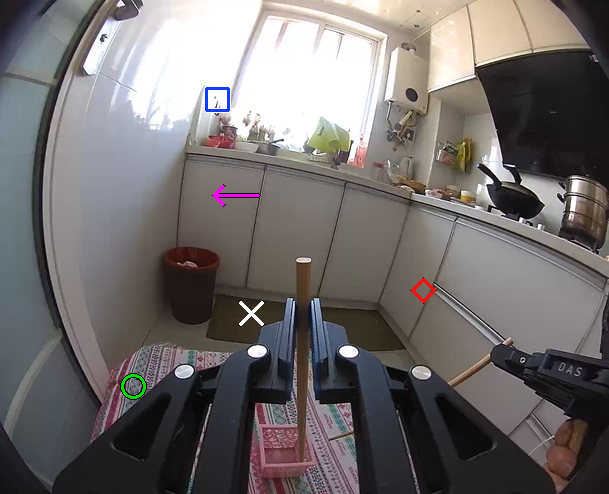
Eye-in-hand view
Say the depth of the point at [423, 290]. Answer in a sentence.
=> The camera's distance to the point at [423, 290] comes out to 39.4 inches.
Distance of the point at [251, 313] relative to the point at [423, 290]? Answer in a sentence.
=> A straight line from the point at [423, 290] to the point at [251, 313] would be 33.7 inches long.
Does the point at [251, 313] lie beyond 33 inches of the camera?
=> yes
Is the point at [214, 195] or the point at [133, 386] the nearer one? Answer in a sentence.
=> Of the point at [133, 386] and the point at [214, 195], the one nearer the lens is the point at [133, 386].
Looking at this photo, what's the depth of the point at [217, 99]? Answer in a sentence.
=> The depth of the point at [217, 99] is 44.7 inches.
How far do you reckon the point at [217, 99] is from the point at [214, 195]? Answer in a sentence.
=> Taking depth into account, the point at [217, 99] and the point at [214, 195] are 25.9 inches apart.
